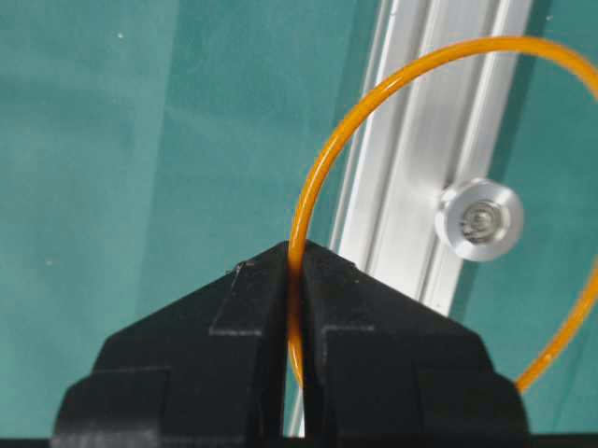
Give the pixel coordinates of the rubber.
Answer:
(486,44)

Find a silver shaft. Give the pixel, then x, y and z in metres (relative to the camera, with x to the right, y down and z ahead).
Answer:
[478,219], at (0.073, -0.006, 0.241)

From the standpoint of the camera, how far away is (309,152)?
0.964 feet

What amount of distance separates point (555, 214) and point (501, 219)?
0.299 feet

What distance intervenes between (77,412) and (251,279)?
0.05 m

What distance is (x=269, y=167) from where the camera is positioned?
294 millimetres

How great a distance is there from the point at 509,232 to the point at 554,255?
0.10 meters

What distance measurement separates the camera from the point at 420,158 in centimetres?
27.2

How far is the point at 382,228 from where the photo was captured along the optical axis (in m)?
0.28

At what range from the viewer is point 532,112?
299 millimetres

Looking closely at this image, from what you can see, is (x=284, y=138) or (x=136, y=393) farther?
(x=284, y=138)

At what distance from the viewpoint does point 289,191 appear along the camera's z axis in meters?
0.30

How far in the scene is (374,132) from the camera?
0.876 feet

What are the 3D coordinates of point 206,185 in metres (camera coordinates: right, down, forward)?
(-0.043, -0.024, 0.294)

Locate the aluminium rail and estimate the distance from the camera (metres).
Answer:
(420, 140), 0.270 metres

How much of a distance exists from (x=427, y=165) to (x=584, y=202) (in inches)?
3.93

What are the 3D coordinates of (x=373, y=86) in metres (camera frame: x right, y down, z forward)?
(0.034, -0.065, 0.266)

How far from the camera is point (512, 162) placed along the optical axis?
12.01 inches

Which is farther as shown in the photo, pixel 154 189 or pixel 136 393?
pixel 154 189

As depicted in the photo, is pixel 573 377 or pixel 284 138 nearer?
pixel 284 138
